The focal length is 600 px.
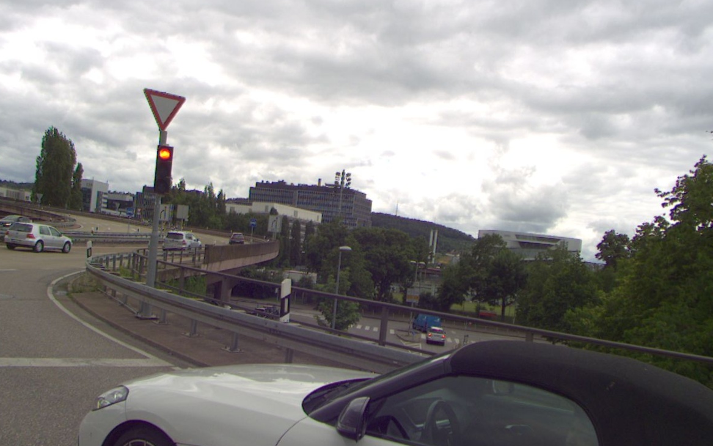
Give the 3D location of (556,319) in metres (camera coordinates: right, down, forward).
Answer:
(17.20, 8.11, 52.58)

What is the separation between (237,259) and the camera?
4211 cm

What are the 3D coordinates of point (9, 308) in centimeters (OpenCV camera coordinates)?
(-659, 154, 1101)

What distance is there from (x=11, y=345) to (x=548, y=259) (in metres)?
60.5

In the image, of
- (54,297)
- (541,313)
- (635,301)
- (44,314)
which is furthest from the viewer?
(541,313)

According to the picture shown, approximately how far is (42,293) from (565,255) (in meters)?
54.3

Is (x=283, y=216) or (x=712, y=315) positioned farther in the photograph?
(x=283, y=216)

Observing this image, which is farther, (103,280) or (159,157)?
(103,280)

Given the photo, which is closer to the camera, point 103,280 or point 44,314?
point 44,314

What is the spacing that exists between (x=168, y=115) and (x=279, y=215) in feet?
201

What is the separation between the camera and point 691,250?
15724 mm

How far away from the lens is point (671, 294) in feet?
72.2

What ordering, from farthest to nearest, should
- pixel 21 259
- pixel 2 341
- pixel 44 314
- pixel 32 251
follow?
pixel 32 251 → pixel 21 259 → pixel 44 314 → pixel 2 341

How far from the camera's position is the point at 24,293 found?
552 inches

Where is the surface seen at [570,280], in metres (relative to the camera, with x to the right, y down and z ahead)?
(18.58, 4.88, 53.54)

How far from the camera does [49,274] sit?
805 inches

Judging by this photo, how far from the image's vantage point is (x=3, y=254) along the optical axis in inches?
1063

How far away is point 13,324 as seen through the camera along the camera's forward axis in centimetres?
932

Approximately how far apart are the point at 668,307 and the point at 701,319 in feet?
9.31

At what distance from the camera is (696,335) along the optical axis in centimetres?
1418

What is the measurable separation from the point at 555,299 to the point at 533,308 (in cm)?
971

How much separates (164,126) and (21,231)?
77.1 ft

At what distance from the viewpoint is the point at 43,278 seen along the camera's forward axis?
18.6 m
